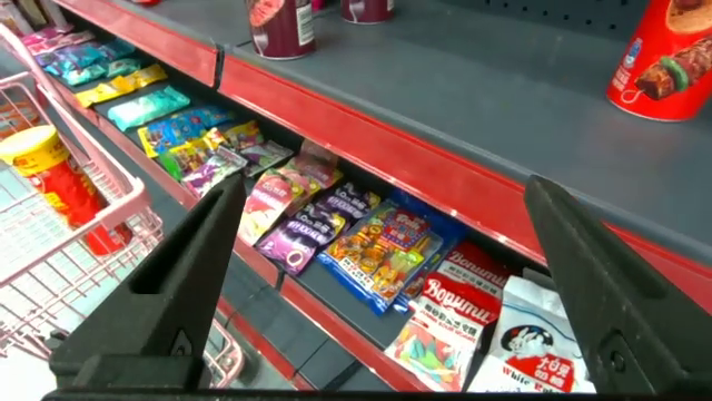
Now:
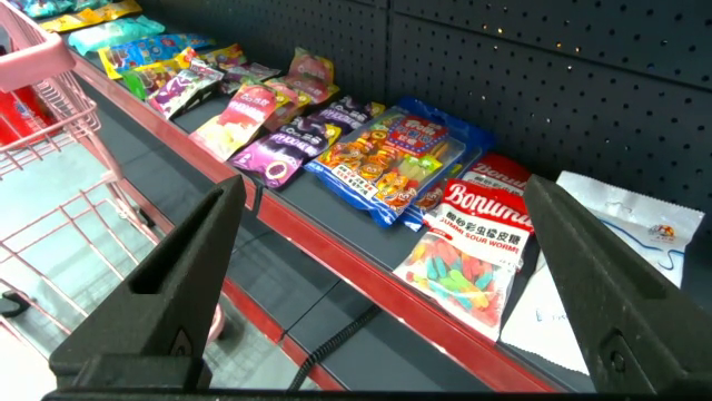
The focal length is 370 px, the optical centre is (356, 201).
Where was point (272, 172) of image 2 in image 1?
[291, 259]
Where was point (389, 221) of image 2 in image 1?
[383, 309]
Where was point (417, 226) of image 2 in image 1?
[404, 309]
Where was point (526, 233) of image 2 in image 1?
[481, 326]
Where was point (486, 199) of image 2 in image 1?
[454, 295]
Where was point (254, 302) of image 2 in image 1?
[268, 343]
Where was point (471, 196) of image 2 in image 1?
[443, 291]
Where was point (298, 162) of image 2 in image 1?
[312, 250]
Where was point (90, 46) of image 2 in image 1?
[129, 122]
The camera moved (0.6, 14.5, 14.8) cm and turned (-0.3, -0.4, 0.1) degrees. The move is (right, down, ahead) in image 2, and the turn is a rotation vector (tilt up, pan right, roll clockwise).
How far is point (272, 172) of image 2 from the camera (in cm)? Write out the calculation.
In image 1: (291, 259)
Lens distortion: small
Corrected for the turn = (291, 259) rotated by (0.3, 0.4, -0.1) degrees = (294, 257)
Parallax in y = 257 - 172 = 85 px
Pixels from centre = 257 - 201 = 56 px
Depth = (focal length * move down - pixels from centre * move ahead) / parallax = (370 * 14.5 - 56 * 14.8) / 85 = (5365 - 828.8) / 85 = 4536.2 / 85 = 53.4 cm
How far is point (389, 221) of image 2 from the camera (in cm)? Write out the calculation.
In image 1: (383, 309)
Lens distortion: small
Corrected for the turn = (383, 309) rotated by (0.3, 0.4, -0.1) degrees = (386, 307)
Parallax in y = 307 - 221 = 86 px
Pixels from centre = 307 - 201 = 106 px
Depth = (focal length * move down - pixels from centre * move ahead) / parallax = (370 * 14.5 - 106 * 14.8) / 86 = (5365 - 1568.8) / 86 = 3796.2 / 86 = 44.1 cm
